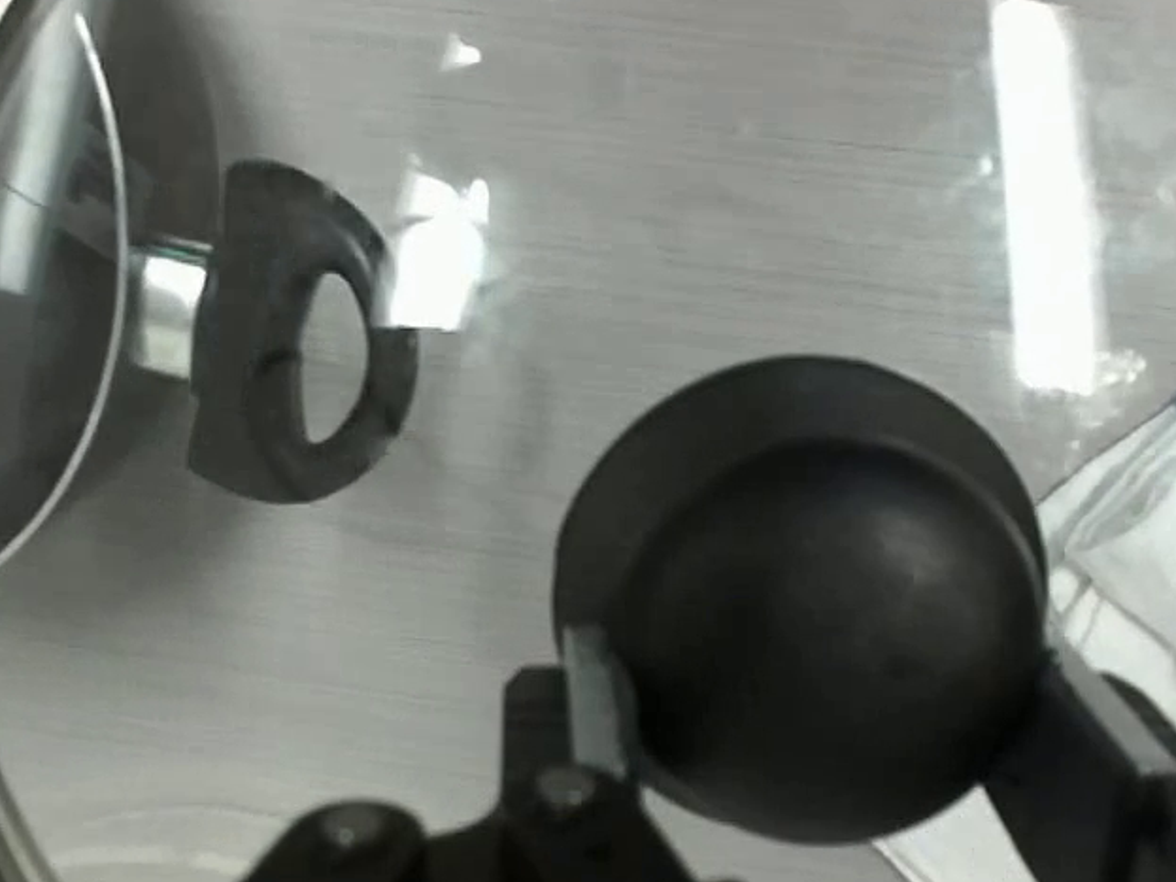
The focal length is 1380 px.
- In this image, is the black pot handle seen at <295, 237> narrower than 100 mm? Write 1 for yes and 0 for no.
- 1
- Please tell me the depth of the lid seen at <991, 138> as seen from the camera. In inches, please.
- Approx. 15.8 in.
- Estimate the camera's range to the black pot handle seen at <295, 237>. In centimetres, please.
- Approx. 32.2 cm.
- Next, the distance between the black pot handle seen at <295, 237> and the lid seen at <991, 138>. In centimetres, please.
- Approx. 20.9 cm.
